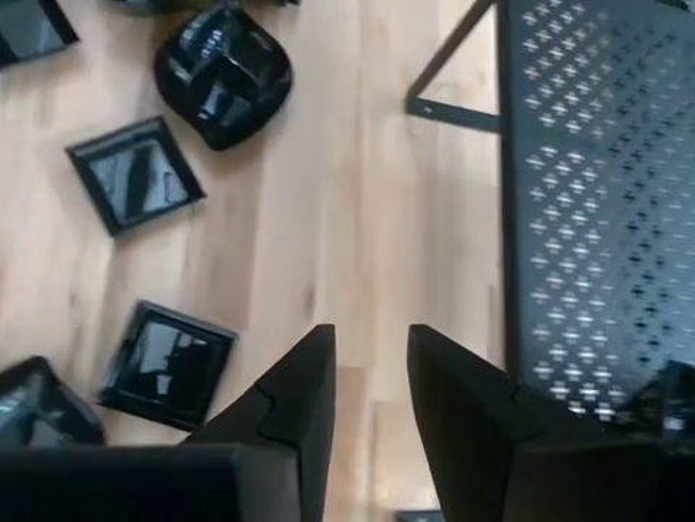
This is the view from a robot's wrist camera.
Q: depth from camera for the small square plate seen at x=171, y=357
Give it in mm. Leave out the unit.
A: 275
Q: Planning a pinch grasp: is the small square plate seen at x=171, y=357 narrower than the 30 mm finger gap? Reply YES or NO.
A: NO
